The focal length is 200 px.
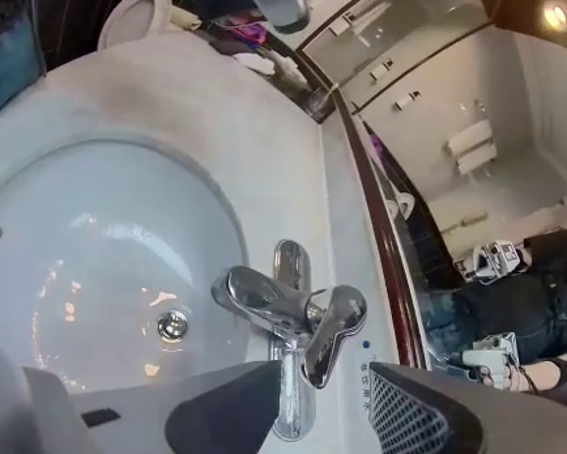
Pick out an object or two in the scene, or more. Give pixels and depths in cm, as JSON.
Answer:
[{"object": "spout", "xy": [259, 296], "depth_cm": 14.2}]

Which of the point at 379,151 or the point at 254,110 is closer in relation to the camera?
the point at 254,110

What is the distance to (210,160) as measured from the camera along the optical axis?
321 mm

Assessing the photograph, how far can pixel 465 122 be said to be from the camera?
101.0cm

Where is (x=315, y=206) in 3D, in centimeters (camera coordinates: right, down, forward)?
(6.8, -4.6, 43.0)

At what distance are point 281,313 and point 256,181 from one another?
0.257 m

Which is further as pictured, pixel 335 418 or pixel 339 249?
pixel 339 249

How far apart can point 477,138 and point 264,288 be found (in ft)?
6.008

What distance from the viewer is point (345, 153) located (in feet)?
1.658

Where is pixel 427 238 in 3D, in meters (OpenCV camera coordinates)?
(1.322, 0.067, 1.523)

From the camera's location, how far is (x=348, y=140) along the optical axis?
523 mm

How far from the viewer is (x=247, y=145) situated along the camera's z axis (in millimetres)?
399

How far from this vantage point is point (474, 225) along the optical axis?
1.177m

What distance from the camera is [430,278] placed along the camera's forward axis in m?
1.615

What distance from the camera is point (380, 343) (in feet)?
0.677

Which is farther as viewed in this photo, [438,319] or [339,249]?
[438,319]

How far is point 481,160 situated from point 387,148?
823mm

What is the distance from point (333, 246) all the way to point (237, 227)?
189 millimetres
